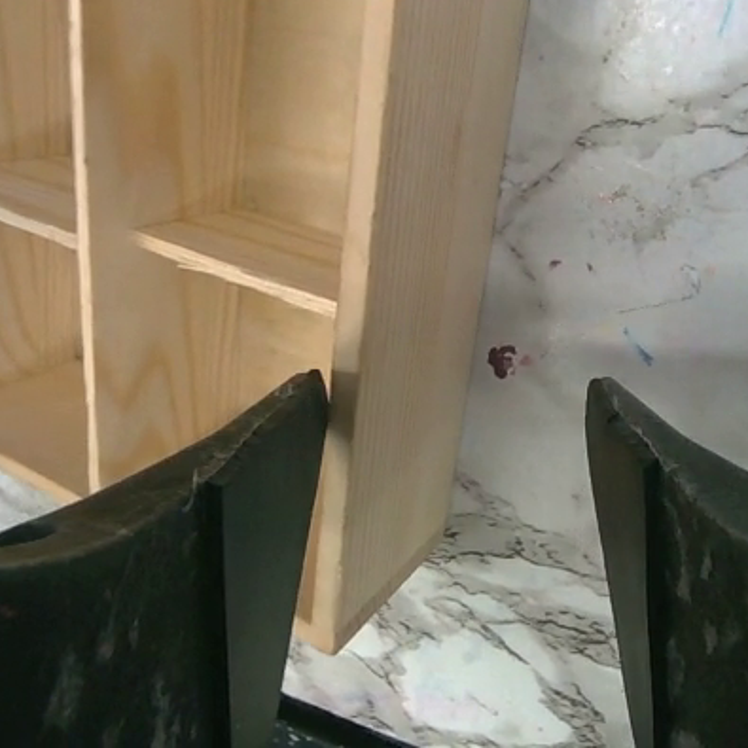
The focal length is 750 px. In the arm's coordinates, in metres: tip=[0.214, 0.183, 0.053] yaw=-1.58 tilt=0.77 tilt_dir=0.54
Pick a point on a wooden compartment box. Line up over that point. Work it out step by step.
Wooden compartment box: at (194, 112)
Going straight down, the gripper lands at: (537, 341)
Offset right in the image ≈ -0.083 m
Offset up in the image ≈ 0.057 m
Image right, in the arm's axes = (cos(yaw), sin(yaw)) = (cos(-1.58), sin(-1.58)) = (-0.009, -1.000)
Image up, in the arm's axes = (-sin(yaw), cos(yaw)) = (1.000, -0.009)
Move = offset right * image right + offset up * image up = -0.083 * (-0.009, -1.000) + 0.057 * (1.000, -0.009) = (0.058, 0.082) m
New position = tip + move = (0.214, 0.183) + (0.058, 0.082) = (0.272, 0.265) m
Length of the move = sqrt(0.058^2 + 0.082^2) = 0.100 m
Lined up before moving (within 0.02 m)? 0.100 >= 0.02, so no
